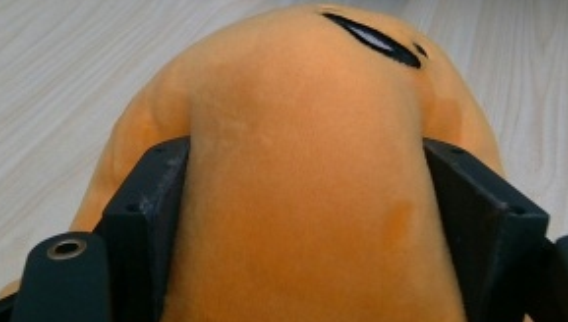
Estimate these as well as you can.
So is the spot at (474, 55) further from the camera than 500 mm, would you say?
No
Could you estimate how far the spot at (476, 214) is from the camera, in millimeters? Number only.
79
Can you tell how far the spot at (289, 126) is from the camera, in millimeters? Number only.
85
